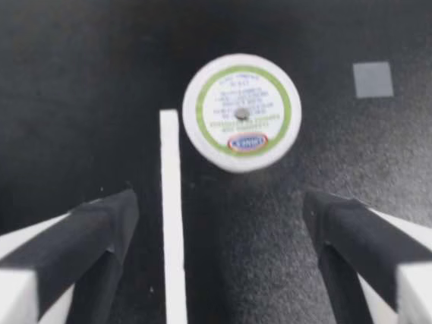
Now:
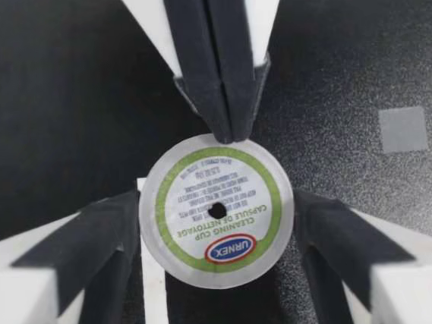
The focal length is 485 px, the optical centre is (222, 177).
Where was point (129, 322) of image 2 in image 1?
[149, 227]
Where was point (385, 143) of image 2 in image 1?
[358, 90]
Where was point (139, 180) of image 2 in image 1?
[160, 113]
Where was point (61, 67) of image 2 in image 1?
[100, 25]
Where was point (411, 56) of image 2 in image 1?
[378, 23]
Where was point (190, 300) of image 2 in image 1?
[199, 210]
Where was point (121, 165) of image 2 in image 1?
[147, 101]
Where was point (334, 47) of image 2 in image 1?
[318, 15]
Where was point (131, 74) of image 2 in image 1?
[157, 32]
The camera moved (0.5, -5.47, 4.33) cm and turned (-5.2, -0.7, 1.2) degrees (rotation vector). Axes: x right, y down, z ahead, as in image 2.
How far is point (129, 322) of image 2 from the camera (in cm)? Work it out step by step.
Match in image 1: (149, 227)
Lens distortion: small
With the camera's turn undone = (149, 227) rotated by (5.2, 0.7, -1.2) degrees = (156, 184)
Shift in y = 184 − 322 = -138 px
Pixels from centre = 184 − 177 = 7 px
Depth = (focal length × move down − pixels from centre × move ahead) / shift = (485 × (-5.47) − 7 × 4.33) / (-138) = (-2652.95 − 30.31) / (-138) = -2683.26 / (-138) = 19.4 cm
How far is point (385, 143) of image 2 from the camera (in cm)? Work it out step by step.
Match in image 1: (358, 90)
Lens distortion: small
With the camera's turn undone = (358, 90) rotated by (5.2, 0.7, -1.2) degrees = (365, 40)
Shift in y = 40 − 143 = -103 px
Pixels from centre = 40 − 177 = -137 px
Depth = (focal length × move down − pixels from centre × move ahead) / shift = (485 × (-5.47) − (-137) × 4.33) / (-103) = (-2652.95 − (-593.21)) / (-103) = -2059.74 / (-103) = 20.0 cm
